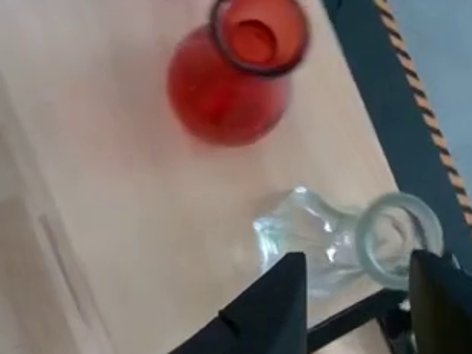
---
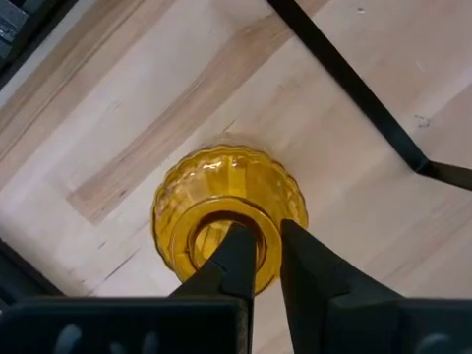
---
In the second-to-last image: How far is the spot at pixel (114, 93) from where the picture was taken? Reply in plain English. The range from the camera to the spot at pixel (114, 93) is 29.7 centimetres.
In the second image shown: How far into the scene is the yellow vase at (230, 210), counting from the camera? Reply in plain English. The camera's distance to the yellow vase at (230, 210) comes out to 11.3 centimetres.
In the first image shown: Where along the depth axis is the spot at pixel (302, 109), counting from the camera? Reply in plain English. In camera coordinates, the spot at pixel (302, 109) has a depth of 31.6 centimetres.
